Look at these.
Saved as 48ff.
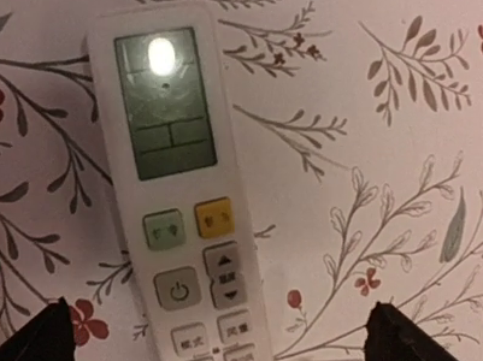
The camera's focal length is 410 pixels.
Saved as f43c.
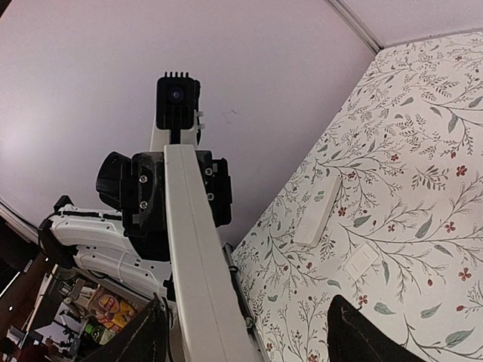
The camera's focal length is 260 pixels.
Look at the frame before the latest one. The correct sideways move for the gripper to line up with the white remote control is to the left.
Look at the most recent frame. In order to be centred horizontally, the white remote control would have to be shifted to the left.
